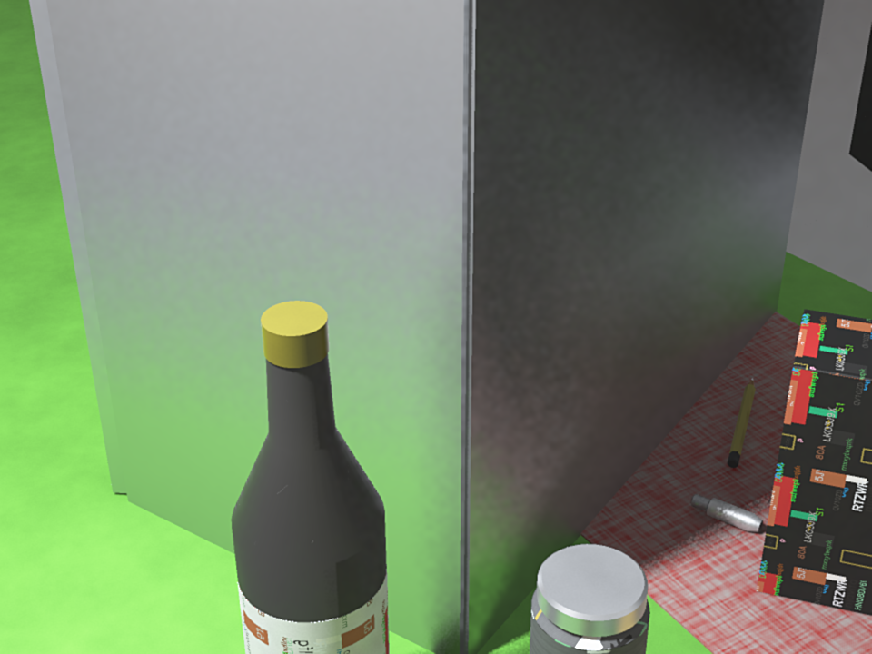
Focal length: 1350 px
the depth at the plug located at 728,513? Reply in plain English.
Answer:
Somewhere near 93.6 centimeters.
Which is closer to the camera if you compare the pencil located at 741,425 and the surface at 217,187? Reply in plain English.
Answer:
That would be the surface at 217,187.
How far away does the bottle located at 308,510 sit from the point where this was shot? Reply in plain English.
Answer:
Around 63.4 centimeters.
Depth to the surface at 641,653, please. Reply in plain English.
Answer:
The depth is 71.0 centimeters.
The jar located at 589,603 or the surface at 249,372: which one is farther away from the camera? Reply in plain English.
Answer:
The surface at 249,372 sits farther back.
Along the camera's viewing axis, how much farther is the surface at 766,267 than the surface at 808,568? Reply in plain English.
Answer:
Depth difference is 25.5 centimeters.
